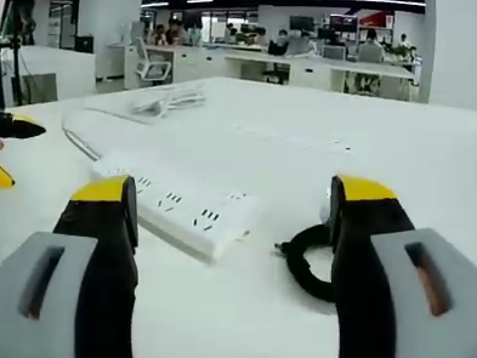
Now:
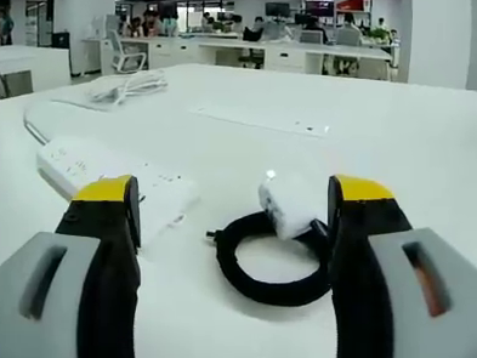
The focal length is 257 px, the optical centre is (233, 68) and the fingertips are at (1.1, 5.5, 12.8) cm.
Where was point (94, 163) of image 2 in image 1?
[158, 180]
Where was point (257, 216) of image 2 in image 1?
[317, 228]
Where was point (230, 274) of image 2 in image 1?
[304, 279]
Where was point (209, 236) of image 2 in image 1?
[277, 247]
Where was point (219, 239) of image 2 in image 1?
[287, 250]
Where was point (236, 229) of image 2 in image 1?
[300, 241]
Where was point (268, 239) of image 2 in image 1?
[327, 248]
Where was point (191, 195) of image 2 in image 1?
[256, 212]
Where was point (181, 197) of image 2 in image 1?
[248, 213]
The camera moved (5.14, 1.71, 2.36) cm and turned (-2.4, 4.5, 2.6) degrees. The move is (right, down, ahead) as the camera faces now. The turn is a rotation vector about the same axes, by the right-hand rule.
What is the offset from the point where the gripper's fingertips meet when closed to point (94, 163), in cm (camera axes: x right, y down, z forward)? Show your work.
Same point in image 1: (158, 180)
Lens distortion: too large to triangulate
Depth by eye ≈ 23.8 cm
Right of the camera ≈ -15.3 cm
Down from the camera ≈ 10.4 cm
From the fingertips = (right, down, depth) − fingertips = (-15.3, 10.4, 23.8) − (1.1, 5.5, 12.8) = (-16.4, 4.9, 11.0) cm
If I closed now, would that point be between the fingertips? no
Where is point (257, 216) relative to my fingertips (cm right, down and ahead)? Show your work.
Same point in image 1: (317, 228)
Lens distortion: too large to triangulate
Depth by eye ≈ 19.2 cm
Right of the camera ≈ 2.1 cm
Down from the camera ≈ 12.6 cm
From the fingertips = (right, down, depth) − fingertips = (2.1, 12.6, 19.2) − (1.1, 5.5, 12.8) = (1.0, 7.1, 6.4) cm
If I closed now, would that point be between the fingertips? no
